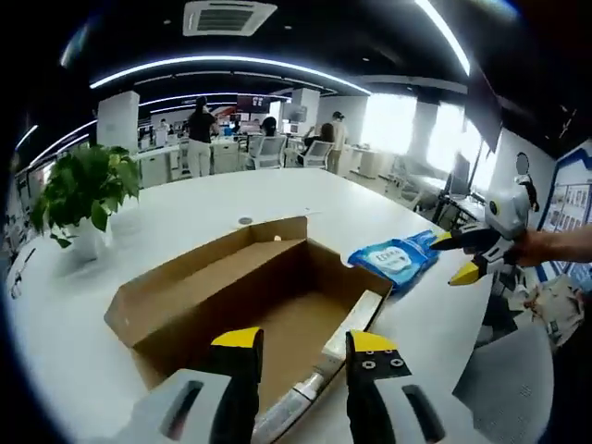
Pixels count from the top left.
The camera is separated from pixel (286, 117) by 3.052 meters.
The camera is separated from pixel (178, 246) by 0.393 meters.
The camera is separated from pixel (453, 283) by 0.206 meters.
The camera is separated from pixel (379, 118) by 3.956 meters.
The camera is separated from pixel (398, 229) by 0.592 meters.
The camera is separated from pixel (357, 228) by 0.556 meters.
